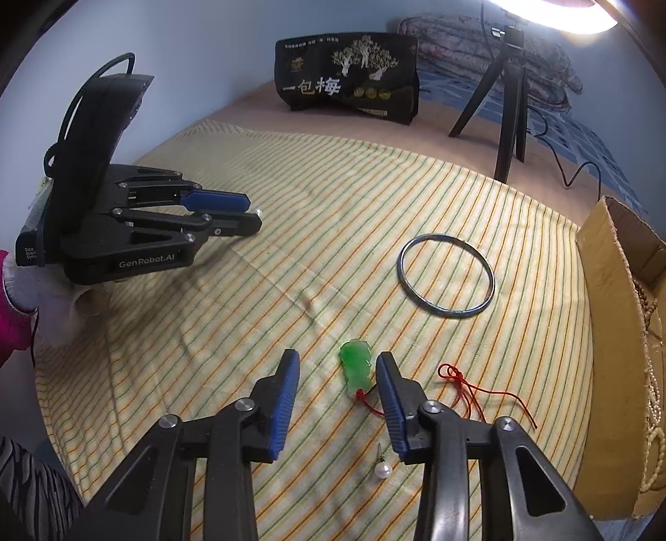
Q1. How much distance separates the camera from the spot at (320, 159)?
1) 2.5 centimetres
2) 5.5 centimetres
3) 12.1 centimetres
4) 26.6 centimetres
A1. 4) 26.6 centimetres

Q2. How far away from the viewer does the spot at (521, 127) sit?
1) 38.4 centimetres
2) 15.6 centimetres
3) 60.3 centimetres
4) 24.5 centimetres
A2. 4) 24.5 centimetres

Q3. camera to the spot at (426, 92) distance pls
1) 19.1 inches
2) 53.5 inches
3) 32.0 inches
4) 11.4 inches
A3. 1) 19.1 inches

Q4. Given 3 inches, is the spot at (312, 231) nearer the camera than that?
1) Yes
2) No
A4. 2) No

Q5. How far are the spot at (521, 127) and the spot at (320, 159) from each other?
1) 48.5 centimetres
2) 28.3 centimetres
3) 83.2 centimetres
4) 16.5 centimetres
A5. 2) 28.3 centimetres

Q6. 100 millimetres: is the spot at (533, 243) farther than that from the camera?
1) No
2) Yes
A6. 2) Yes

